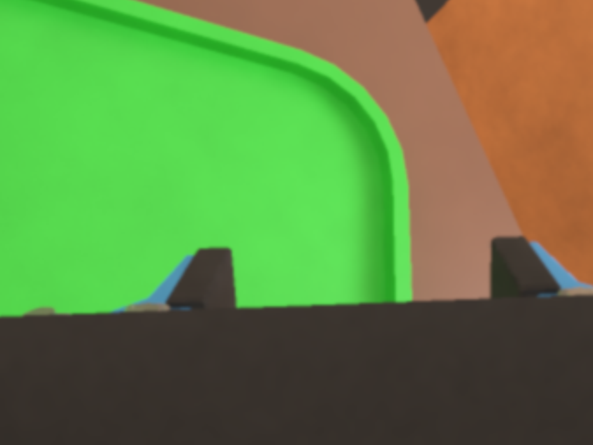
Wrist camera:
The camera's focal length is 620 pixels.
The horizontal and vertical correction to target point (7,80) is 12.4 cm left and 2.4 cm up.
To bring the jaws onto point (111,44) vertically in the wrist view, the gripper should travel 3.4 cm up.
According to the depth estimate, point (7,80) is 22.0 cm from the camera.
